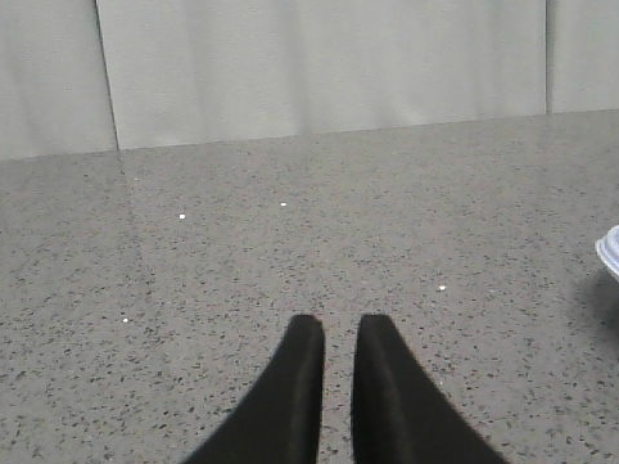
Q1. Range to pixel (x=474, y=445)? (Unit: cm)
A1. 7.6 centimeters.

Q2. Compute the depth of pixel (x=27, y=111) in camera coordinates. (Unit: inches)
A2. 23.9 inches.

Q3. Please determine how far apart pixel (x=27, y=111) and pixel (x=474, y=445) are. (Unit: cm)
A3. 61.7 centimeters.

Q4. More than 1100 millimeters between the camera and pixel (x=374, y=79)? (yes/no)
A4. No.

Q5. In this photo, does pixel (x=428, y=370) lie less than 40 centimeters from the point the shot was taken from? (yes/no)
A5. Yes.

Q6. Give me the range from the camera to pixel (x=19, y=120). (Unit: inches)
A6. 24.0 inches.

